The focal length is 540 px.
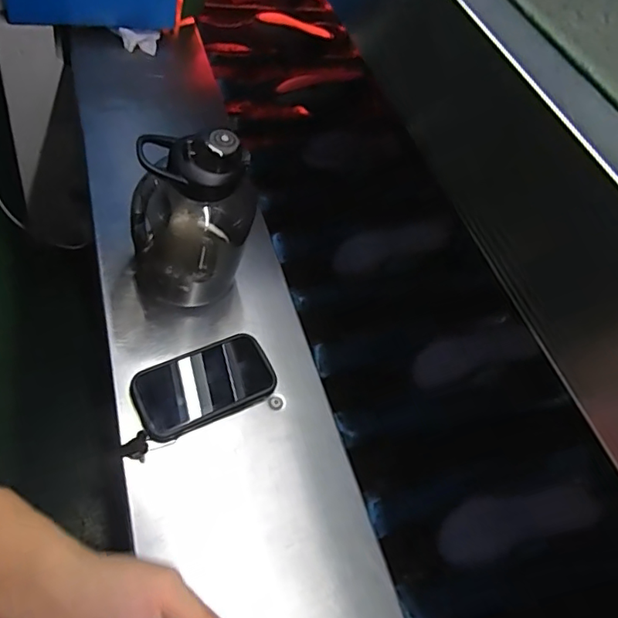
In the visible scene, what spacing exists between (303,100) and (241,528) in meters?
0.807

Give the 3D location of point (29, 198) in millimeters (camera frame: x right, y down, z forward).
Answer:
(-693, -272, 1229)

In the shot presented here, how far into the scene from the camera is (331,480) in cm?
60.3

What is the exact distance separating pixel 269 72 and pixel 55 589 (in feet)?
3.653

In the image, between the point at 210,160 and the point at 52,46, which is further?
the point at 52,46

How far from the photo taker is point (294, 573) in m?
0.538

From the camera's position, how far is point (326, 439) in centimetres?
62.6

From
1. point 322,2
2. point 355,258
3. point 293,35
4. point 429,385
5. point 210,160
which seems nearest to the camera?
point 210,160

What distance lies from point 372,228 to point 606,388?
38.1 cm

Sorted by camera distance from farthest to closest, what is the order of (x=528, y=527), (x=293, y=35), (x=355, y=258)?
(x=293, y=35), (x=355, y=258), (x=528, y=527)

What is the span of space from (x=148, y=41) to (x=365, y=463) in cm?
79.7

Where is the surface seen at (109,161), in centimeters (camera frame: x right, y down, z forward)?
(-29.6, -21.8, 74.3)

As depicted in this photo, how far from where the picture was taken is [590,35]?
1.253 feet

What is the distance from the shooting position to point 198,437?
58.1cm

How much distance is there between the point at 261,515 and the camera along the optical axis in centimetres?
55.8

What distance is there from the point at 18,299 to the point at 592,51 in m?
1.388

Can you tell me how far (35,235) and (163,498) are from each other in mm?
1007

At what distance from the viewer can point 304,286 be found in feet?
2.634

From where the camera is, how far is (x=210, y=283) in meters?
0.655

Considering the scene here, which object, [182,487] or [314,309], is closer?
[182,487]

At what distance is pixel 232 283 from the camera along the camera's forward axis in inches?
26.12

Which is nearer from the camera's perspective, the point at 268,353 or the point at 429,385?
the point at 268,353

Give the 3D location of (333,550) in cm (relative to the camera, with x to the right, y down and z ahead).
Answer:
(1.9, 23.6, 56.4)
